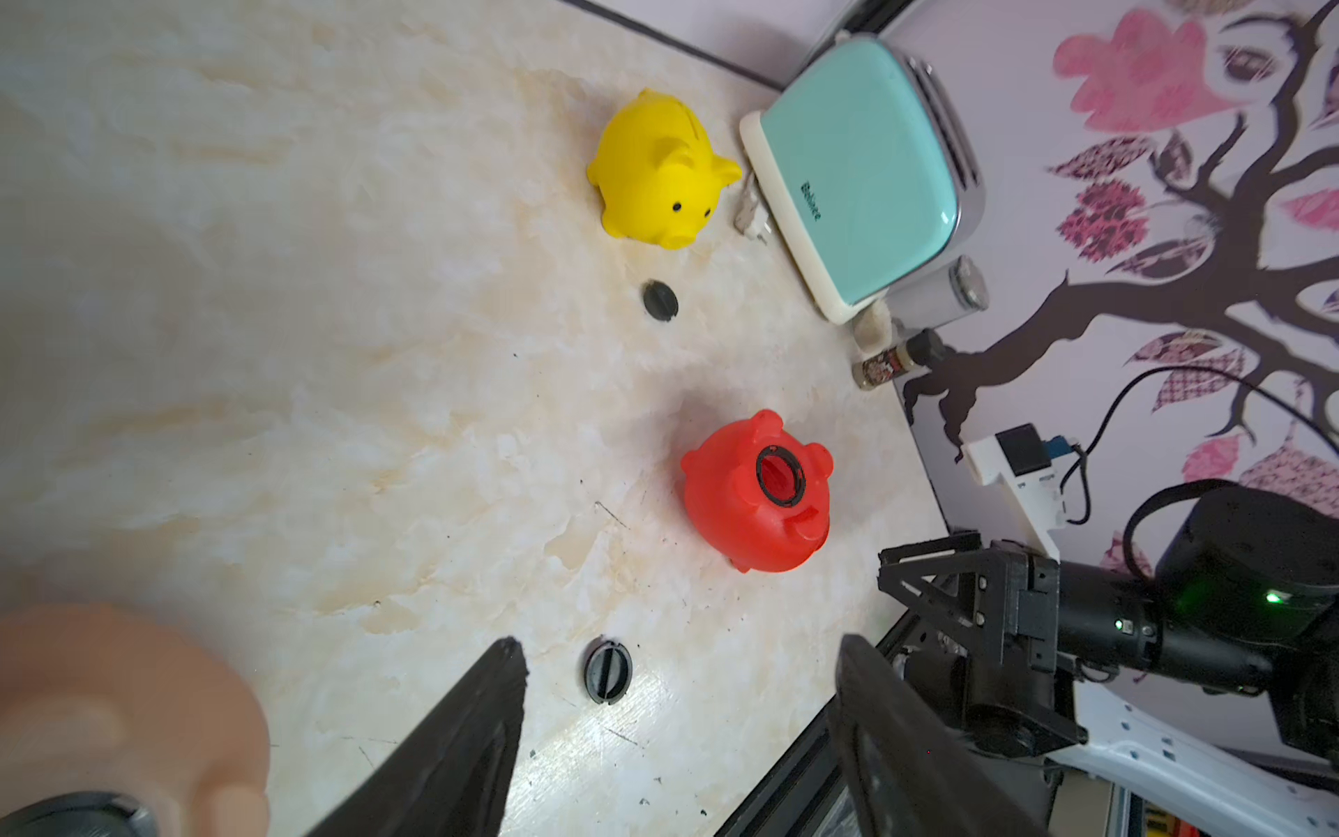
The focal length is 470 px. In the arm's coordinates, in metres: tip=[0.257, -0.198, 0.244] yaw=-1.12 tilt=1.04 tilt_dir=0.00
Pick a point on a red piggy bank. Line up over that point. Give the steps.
Red piggy bank: pixel (755, 492)
Spot straight below the gripper: (432, 639)
Gap right in the picture ≈ 0.172 m
Gap up in the picture ≈ 0.085 m
Picture right, in the arm's axes = (cos(yaw), sin(yaw)) = (cos(-1.12), sin(-1.12)) = (0.436, -0.900)
Picture up, in the arm's axes = (-sin(yaw), cos(yaw)) = (0.900, 0.436)
Move = gap right * picture right + gap up * picture up = 0.172 * (0.436, -0.900) + 0.085 * (0.900, 0.436) = (0.151, -0.118) m
New position = tip + move = (0.257, -0.198) + (0.151, -0.118) = (0.408, -0.316) m
Distance to move = sqrt(0.151^2 + (-0.118)^2) = 0.192 m
Lined up already (within 0.02 m)? 0.192 >= 0.02, so no
